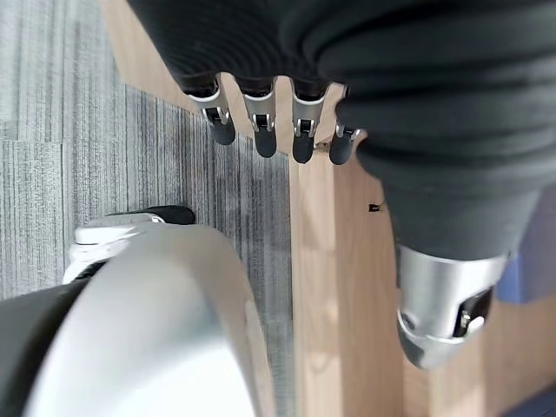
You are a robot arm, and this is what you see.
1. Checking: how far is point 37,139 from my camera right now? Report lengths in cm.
about 54 cm
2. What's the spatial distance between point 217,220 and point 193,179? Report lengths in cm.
about 11 cm
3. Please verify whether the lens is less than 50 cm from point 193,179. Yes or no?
no
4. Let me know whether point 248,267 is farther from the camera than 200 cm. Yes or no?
no
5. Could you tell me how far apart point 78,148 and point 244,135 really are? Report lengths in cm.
about 35 cm
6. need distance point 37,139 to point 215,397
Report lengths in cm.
about 67 cm
